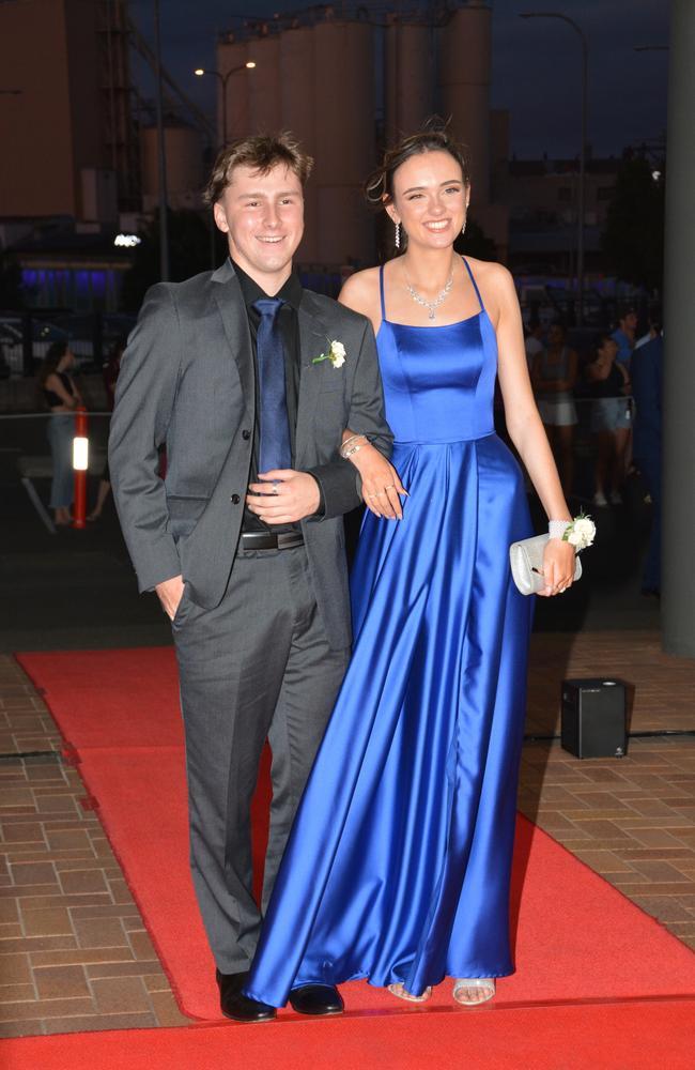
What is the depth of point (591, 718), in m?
6.203
